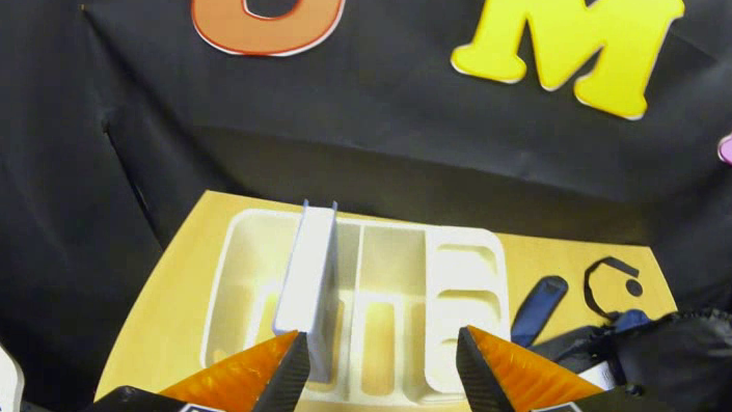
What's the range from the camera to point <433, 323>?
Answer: 0.316 m
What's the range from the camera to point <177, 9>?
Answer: 0.420 m
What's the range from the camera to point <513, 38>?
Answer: 0.370 m
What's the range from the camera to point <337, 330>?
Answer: 0.457 m
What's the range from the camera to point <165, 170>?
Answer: 0.692 m
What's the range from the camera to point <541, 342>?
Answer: 0.423 m
